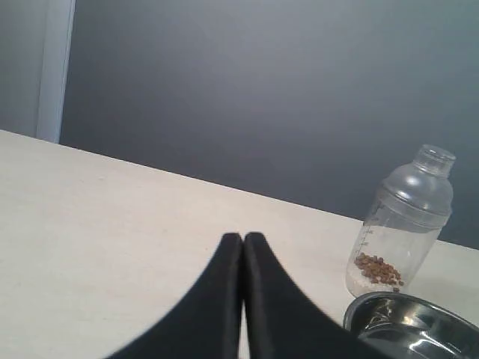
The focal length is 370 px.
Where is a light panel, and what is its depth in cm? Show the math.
Pixel: (52, 67)
Opposite edges: (42, 69), (66, 71)
Size in the image = √((66 - 42)² + (71 - 69)²) = 24 px
True size ≈ 6.3 cm
Depth = focal length · true size / size in the image = 370 · 6.3 / 24 = 97.1 cm
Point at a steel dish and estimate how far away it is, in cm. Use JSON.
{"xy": [408, 325], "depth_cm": 46.8}
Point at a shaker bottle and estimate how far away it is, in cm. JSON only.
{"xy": [400, 225], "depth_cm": 45.9}
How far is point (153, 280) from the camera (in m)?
0.429
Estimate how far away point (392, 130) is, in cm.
100.6
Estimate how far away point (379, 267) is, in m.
0.487
